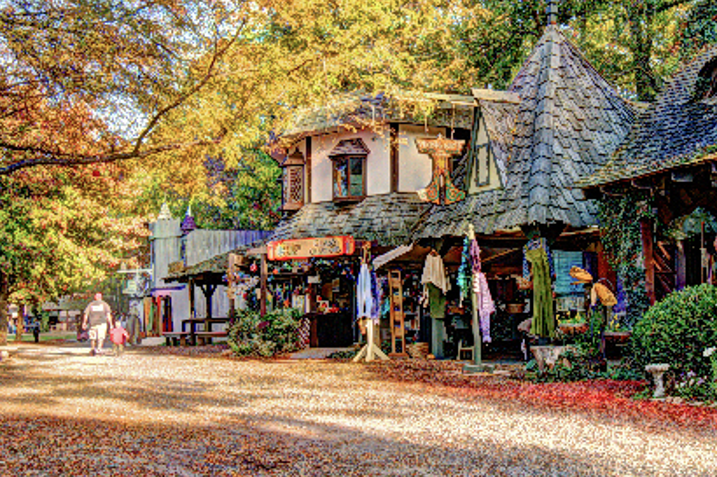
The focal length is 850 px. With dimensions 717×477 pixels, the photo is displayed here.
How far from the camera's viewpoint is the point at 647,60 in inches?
991

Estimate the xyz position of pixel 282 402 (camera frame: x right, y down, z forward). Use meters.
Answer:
(-1.12, 2.48, 13.18)

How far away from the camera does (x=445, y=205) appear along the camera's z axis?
2427 centimetres

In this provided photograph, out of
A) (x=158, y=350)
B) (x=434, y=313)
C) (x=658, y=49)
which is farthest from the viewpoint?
(x=158, y=350)

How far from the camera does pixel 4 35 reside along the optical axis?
32.6ft

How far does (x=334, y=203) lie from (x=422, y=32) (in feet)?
25.5

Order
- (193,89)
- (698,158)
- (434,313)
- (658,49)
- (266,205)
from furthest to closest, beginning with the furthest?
1. (266,205)
2. (658,49)
3. (434,313)
4. (698,158)
5. (193,89)

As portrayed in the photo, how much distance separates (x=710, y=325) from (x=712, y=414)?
1718mm

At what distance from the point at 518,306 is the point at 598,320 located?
5.44 meters

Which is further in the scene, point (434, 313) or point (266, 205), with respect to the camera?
point (266, 205)

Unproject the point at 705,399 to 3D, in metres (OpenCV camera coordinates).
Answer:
(5.00, 2.32, 11.93)

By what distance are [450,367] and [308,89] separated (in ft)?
33.5

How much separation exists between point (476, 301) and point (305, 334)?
10.8 m

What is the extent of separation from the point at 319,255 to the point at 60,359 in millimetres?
9080

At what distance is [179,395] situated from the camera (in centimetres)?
1462

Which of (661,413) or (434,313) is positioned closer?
(661,413)

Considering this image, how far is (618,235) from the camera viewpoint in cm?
1707

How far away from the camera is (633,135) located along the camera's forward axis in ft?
56.9

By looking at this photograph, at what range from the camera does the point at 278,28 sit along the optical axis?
11899 millimetres

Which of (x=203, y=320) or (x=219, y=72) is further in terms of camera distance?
(x=203, y=320)

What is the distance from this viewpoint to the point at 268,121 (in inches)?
537

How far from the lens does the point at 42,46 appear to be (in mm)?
9976

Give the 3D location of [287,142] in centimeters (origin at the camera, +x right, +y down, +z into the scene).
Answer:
(-127, -176, 1560)
